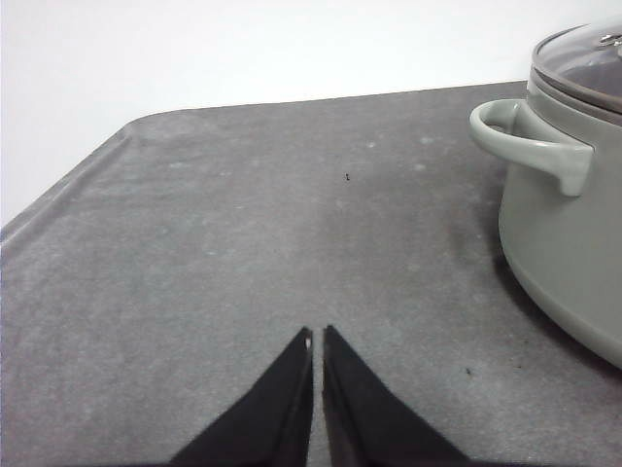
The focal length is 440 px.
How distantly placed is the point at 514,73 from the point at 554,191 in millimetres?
554

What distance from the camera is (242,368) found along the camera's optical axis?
0.27m

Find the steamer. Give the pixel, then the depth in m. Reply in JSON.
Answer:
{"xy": [564, 244], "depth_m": 0.222}

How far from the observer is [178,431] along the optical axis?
238 millimetres

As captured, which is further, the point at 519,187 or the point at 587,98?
the point at 519,187

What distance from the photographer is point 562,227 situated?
8.66 inches

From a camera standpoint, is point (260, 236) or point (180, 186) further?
point (180, 186)

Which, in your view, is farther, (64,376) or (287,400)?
(64,376)

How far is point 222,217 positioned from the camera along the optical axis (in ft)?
1.40

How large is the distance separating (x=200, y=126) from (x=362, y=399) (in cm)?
64.6

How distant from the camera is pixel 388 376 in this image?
0.25m

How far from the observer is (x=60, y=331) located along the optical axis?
312 mm

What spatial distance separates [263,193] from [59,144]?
51.6 cm

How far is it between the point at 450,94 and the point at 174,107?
445 millimetres

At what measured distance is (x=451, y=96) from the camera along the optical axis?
669mm

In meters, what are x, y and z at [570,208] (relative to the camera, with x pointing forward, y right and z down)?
(0.212, 0.118, -0.011)

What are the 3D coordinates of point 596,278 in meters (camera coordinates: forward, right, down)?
(0.211, 0.129, 0.022)

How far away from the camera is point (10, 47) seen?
69.3 centimetres
